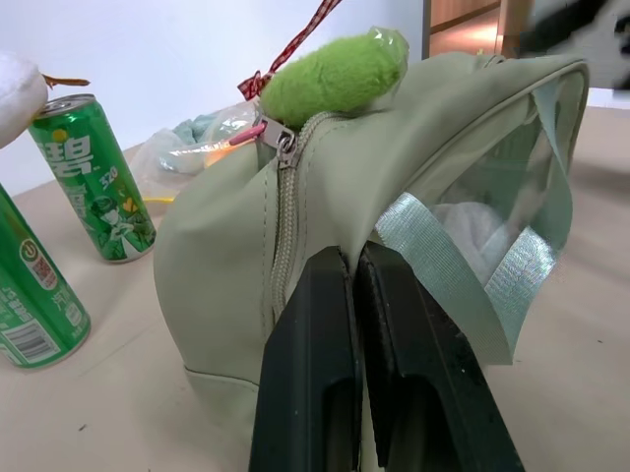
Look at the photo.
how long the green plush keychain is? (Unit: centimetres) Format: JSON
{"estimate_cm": 5.2}

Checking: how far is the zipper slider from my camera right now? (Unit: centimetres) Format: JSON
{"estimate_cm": 12.9}

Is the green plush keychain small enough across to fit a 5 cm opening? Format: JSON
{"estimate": true}

